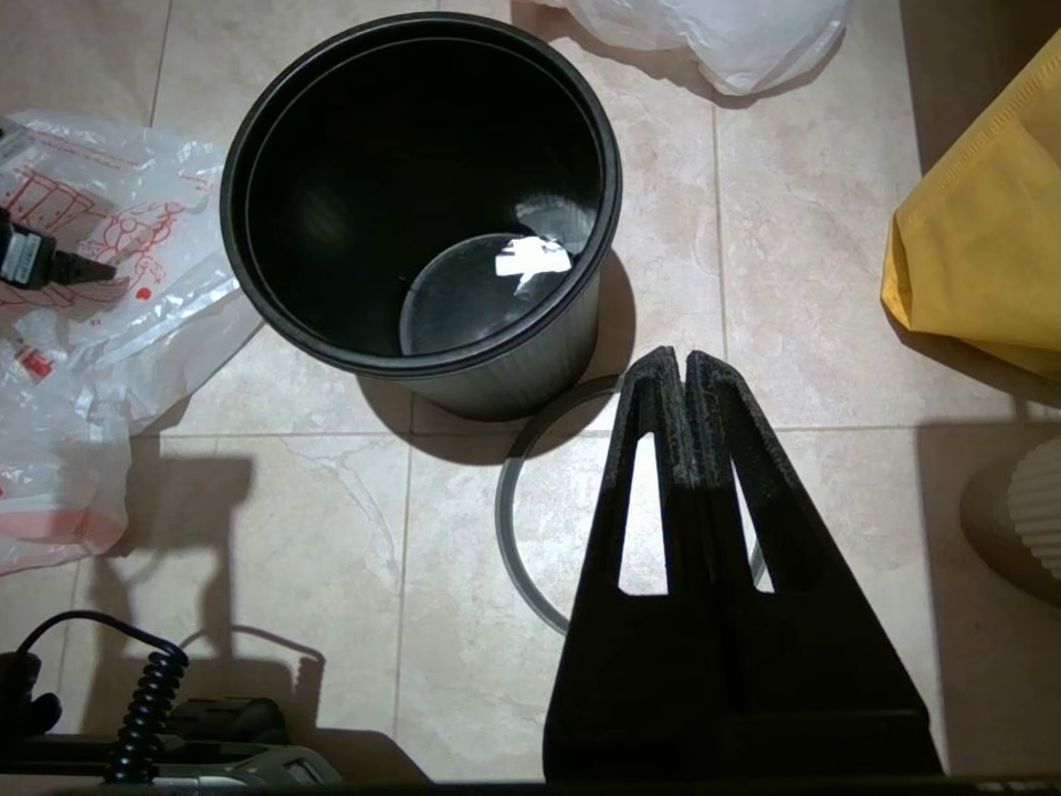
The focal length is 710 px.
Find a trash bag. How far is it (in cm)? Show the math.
Position in the image: (56, 363)
Opposite edges: (8, 572), (152, 129)
Size in pixels = √((152 − 8)² + (572 − 129)²) = 466 px
True size ≈ 45.2 cm
Depth = focal length × true size / size in pixels = 710 × 45.2 / 466 = 68.9 cm
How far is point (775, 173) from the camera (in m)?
0.733
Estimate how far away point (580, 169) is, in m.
0.539
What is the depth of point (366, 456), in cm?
67.5
